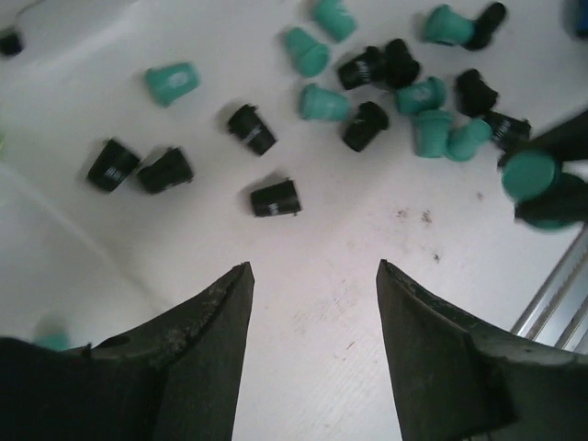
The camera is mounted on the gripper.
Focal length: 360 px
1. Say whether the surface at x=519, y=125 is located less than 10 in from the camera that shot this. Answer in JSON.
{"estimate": false}
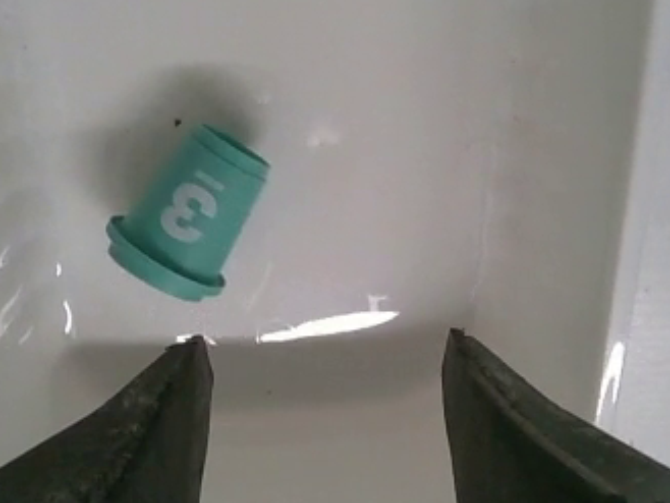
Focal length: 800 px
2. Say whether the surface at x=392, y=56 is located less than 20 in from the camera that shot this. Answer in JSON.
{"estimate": true}
